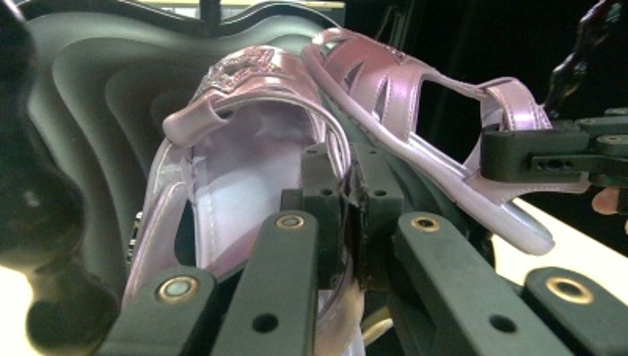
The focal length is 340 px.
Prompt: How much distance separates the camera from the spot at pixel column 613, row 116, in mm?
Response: 164 mm

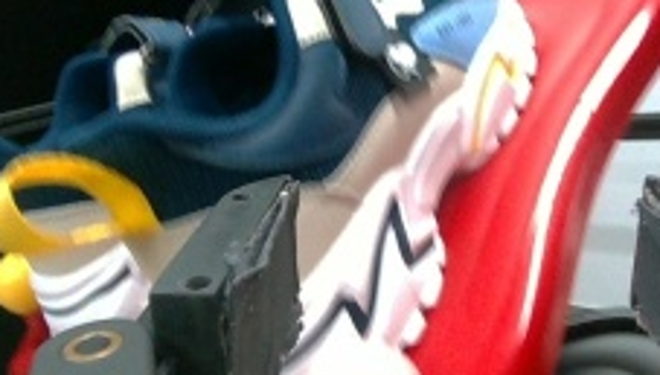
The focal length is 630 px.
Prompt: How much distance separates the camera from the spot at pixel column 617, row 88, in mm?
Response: 211 mm

